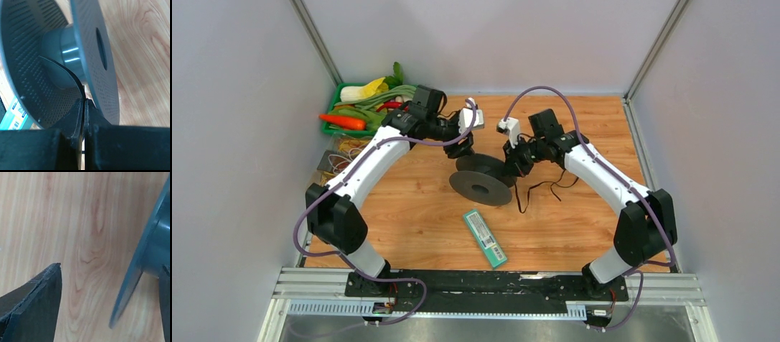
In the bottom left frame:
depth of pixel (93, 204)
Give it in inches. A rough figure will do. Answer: 15 in
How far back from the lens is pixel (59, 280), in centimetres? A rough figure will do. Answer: 14 cm
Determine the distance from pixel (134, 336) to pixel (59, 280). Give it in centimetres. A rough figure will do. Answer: 25 cm
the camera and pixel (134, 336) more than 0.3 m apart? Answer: yep
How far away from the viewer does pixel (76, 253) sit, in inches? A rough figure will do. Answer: 15 in
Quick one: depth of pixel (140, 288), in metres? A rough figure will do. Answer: 0.36 m
